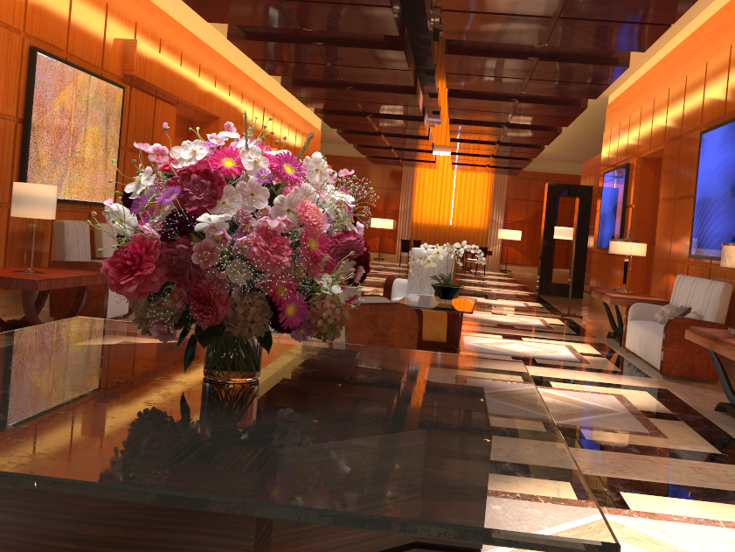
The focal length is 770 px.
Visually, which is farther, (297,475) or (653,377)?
(653,377)

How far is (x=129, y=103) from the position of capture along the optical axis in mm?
9660

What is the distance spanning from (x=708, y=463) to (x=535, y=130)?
435 inches

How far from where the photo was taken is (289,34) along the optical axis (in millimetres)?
9213

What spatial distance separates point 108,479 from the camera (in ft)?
3.91

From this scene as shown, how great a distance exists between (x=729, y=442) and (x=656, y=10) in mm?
3813

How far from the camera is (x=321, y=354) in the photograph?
2.45 metres

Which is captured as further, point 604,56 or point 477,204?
point 477,204

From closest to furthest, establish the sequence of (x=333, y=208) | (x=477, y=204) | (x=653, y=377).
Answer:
(x=333, y=208) → (x=653, y=377) → (x=477, y=204)

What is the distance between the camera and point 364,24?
26.5 ft

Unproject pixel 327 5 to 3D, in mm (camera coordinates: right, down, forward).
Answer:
(-394, -2645, 7490)

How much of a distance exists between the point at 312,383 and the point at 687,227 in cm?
818

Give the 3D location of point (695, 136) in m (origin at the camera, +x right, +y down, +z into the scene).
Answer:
(3.92, -1.67, 9.06)

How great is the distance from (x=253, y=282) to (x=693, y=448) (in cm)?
376

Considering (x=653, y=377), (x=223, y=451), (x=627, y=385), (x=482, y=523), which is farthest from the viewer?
(x=653, y=377)

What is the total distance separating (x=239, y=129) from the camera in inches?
544

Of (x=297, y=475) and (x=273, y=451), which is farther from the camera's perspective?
(x=273, y=451)

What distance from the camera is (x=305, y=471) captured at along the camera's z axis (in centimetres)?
130

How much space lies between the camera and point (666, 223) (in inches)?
396

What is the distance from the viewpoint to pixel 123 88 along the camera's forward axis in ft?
30.5

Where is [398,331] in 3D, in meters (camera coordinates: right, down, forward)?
(0.23, 0.42, 5.89)

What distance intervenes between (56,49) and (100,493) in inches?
303

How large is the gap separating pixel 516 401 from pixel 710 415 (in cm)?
429
